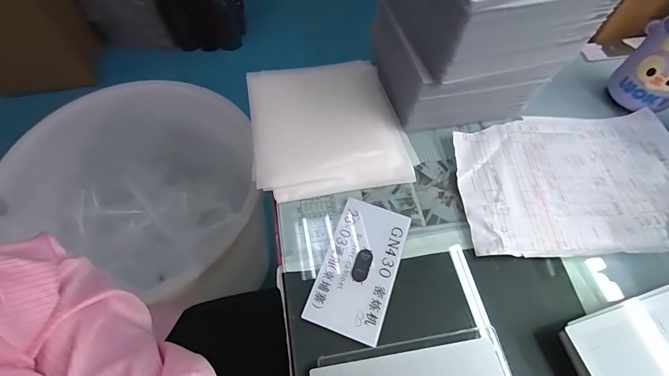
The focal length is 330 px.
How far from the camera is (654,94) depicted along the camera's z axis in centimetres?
45.6

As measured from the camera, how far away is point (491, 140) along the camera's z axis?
1.502 ft

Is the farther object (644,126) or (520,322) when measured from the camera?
(644,126)

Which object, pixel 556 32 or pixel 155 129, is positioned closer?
pixel 556 32

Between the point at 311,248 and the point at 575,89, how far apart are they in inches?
20.61

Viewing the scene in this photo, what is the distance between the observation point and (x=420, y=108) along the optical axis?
41.4 centimetres

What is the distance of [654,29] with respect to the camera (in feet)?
1.443

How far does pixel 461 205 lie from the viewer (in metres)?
0.410

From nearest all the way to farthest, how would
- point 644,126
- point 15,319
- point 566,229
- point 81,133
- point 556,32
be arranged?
1. point 15,319
2. point 556,32
3. point 566,229
4. point 644,126
5. point 81,133

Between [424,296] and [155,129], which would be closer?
[424,296]

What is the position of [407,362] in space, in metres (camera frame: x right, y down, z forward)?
(0.071, 0.169, 0.317)

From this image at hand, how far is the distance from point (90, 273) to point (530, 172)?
21.36 inches

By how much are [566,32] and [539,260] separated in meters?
0.253

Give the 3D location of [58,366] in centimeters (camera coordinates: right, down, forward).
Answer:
(-23.8, 15.4, 28.2)

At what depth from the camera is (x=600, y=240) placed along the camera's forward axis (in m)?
0.389

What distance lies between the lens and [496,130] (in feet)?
1.536

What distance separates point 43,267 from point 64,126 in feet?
1.757

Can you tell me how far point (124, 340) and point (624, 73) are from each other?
2.327 feet

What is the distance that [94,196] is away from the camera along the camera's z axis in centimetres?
75.5

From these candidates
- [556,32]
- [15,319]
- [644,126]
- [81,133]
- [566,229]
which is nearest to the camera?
[15,319]

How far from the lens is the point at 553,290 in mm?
366

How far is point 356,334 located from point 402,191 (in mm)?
181

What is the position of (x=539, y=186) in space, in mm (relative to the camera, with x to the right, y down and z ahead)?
(267, -2, 426)
